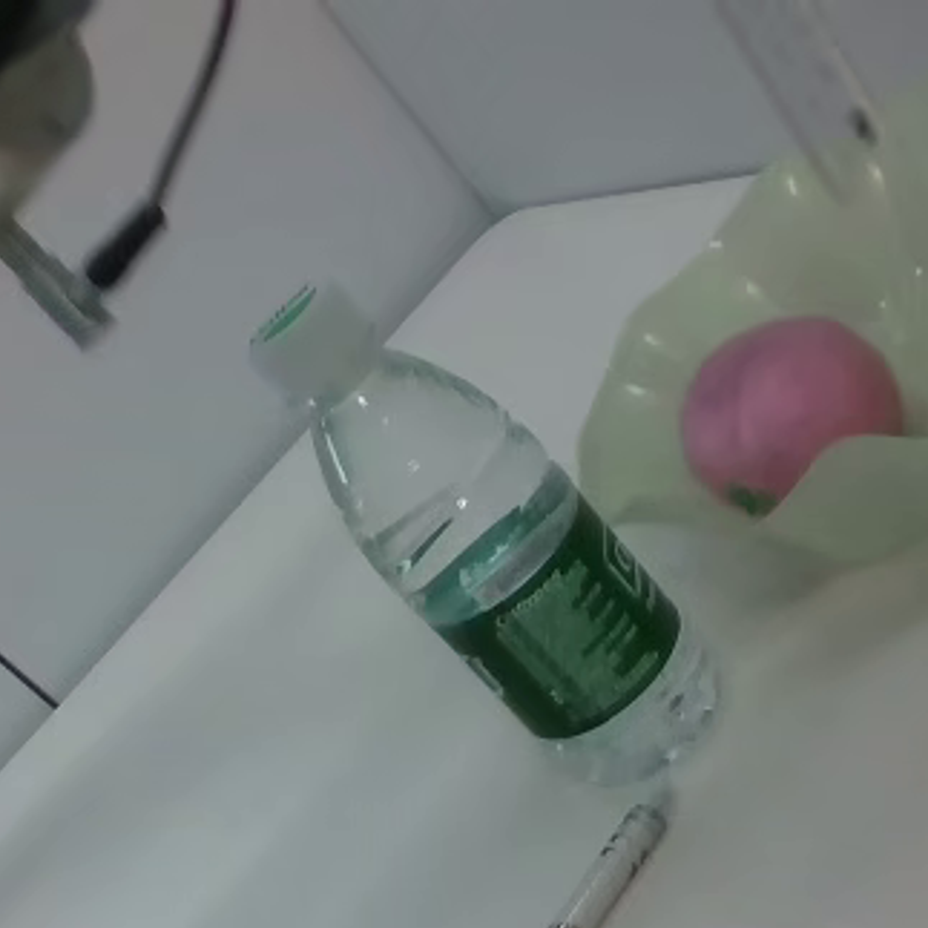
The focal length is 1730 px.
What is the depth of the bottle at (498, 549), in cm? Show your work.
Actual span ≈ 18.0 cm
Opposite edges: (274, 317), (687, 746)
Apparent span = √((687 - 274)² + (746 - 317)²) = 595 px
Distance = focal length × actual span / apparent span = 1730 × 18.0 / 595 = 52.3 cm
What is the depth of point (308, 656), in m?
0.771
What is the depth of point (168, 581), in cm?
97.7
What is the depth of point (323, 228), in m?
0.981
